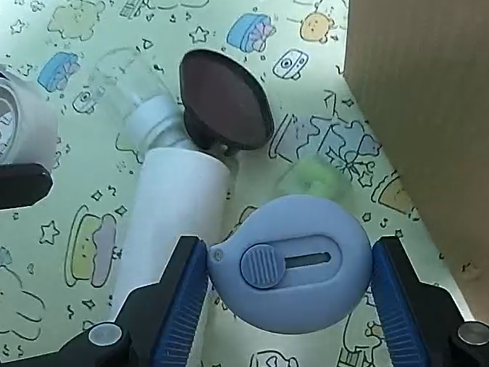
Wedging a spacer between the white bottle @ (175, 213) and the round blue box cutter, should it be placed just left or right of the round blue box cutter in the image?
left
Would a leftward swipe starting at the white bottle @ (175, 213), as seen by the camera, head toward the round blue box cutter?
no
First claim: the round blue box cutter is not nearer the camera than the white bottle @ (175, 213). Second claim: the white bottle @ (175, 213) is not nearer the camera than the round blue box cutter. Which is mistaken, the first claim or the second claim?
the first claim
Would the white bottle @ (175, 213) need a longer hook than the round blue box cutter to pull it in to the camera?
yes
